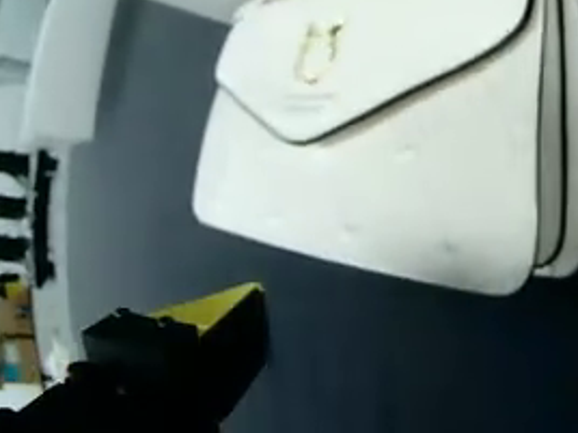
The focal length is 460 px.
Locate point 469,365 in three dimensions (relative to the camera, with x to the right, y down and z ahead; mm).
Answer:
(78, 73, 195)

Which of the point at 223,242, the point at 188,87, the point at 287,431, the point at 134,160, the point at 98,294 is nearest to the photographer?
the point at 287,431

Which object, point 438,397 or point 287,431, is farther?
point 287,431

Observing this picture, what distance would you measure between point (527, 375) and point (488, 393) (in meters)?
0.023

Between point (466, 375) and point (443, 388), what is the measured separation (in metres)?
0.016

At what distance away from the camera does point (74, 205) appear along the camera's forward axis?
0.961 m

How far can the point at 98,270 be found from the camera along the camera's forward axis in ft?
2.463

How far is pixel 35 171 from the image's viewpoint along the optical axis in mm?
1979

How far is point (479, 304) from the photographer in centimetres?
19.1

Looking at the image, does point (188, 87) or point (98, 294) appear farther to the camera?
point (98, 294)

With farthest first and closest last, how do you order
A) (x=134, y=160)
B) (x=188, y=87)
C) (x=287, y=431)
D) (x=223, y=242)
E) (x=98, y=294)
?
(x=98, y=294), (x=134, y=160), (x=188, y=87), (x=223, y=242), (x=287, y=431)

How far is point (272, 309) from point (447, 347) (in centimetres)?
14.1

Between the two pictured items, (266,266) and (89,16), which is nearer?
(266,266)

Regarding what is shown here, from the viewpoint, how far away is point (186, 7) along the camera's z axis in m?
0.336

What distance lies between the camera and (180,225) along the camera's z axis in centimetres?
45.0

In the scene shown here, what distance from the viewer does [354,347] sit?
255mm

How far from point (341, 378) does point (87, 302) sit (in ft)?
2.404

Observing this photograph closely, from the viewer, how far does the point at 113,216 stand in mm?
664

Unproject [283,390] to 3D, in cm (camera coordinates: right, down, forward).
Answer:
(-1.0, 12.4, 31.1)

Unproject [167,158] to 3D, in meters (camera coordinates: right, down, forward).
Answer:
(-0.134, -0.057, 0.486)

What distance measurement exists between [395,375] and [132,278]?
0.436 metres

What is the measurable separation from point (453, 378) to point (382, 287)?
0.201 feet

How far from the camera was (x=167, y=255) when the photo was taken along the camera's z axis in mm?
477
